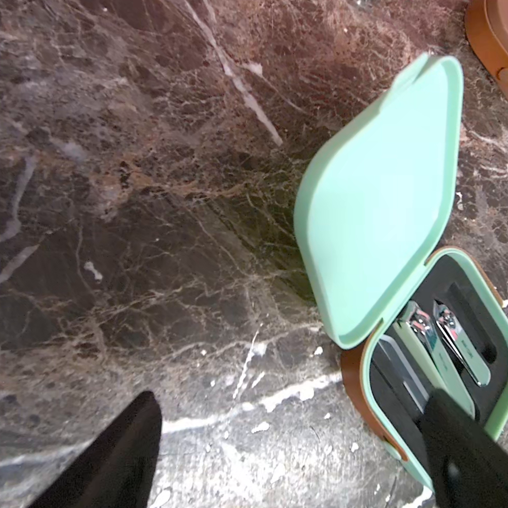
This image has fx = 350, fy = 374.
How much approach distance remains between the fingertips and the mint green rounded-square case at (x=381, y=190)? 7.3 centimetres.
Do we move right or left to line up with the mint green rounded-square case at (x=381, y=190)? Right.
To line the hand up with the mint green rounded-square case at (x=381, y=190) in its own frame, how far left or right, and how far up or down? 3.9 centimetres to the right, 2.9 centimetres up.
